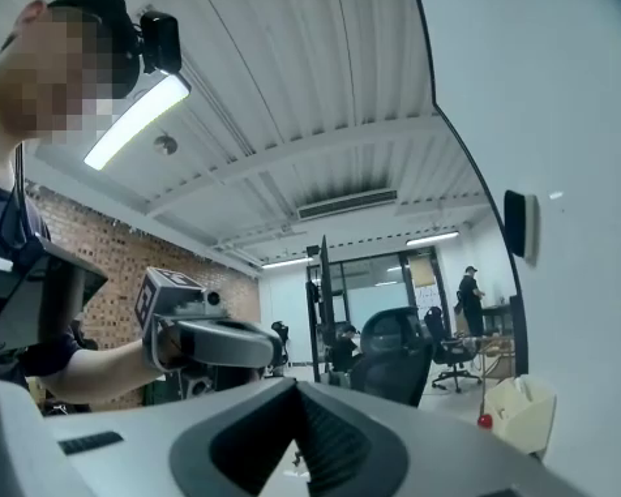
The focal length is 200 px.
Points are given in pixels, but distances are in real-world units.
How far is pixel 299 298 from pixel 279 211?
84.23 inches

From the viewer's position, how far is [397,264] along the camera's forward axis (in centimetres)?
435.4

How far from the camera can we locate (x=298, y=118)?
1.732 metres

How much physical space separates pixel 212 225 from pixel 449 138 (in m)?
3.672

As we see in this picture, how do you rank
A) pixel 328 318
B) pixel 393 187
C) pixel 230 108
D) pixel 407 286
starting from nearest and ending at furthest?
pixel 328 318
pixel 230 108
pixel 393 187
pixel 407 286

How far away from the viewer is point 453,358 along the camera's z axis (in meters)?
1.953

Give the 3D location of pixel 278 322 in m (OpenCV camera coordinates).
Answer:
(-0.589, 1.379, 3.448)

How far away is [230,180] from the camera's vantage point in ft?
6.869

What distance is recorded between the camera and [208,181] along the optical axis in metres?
2.111

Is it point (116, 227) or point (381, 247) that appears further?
point (381, 247)

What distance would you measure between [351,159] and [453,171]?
1.634 metres

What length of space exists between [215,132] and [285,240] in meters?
2.564

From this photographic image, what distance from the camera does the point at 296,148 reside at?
1.939 m

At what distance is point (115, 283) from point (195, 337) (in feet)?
8.505

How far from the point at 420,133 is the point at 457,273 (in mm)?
3491

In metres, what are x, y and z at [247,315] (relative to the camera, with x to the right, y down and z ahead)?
(-1.487, 1.551, 4.296)

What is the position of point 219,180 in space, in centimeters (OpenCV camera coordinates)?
(-100.2, -78.7, 206.3)

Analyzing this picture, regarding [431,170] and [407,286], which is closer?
[431,170]

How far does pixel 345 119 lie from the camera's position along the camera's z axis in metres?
1.798

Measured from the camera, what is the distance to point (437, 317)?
2416 mm

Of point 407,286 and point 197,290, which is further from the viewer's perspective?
point 407,286

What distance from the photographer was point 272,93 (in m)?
1.452

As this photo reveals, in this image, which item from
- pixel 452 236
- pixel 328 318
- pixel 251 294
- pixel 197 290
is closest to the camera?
pixel 197 290
